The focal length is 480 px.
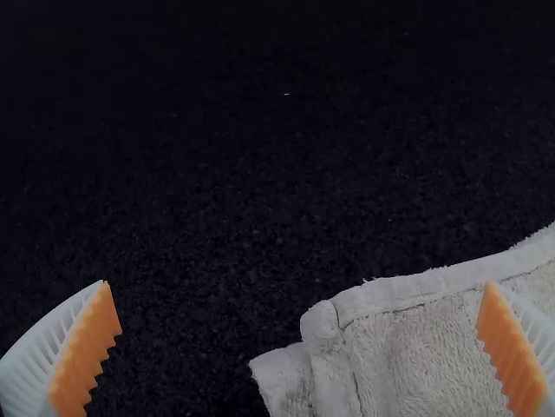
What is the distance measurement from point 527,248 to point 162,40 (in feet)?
0.77

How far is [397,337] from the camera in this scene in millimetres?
143

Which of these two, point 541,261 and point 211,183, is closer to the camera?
point 541,261

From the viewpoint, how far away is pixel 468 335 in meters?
0.14

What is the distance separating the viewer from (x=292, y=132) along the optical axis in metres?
0.22

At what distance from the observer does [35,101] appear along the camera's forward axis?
249 millimetres

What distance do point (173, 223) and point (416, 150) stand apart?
0.11 meters

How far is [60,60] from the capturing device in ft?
0.88

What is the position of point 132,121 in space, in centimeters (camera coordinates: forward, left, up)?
(23.0, 8.8, 5.0)

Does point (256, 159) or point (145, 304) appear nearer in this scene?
point (145, 304)

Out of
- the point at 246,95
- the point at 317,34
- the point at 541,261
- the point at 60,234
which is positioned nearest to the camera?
the point at 541,261

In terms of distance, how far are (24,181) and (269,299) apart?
0.492 feet

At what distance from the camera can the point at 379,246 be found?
0.609ft

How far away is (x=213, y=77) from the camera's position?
0.24 meters

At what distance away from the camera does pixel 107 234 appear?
7.64 inches

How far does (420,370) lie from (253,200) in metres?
0.10

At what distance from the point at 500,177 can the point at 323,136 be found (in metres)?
0.08

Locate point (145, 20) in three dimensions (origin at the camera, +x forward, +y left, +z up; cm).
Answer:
(28.3, 10.7, 13.3)

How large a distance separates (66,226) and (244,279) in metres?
0.09

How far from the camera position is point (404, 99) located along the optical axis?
22.8 centimetres

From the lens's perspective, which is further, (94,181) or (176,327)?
(94,181)

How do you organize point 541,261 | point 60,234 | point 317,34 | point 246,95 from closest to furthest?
point 541,261, point 60,234, point 246,95, point 317,34

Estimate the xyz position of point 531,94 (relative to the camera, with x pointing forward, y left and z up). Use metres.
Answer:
(0.231, -0.128, 0.069)
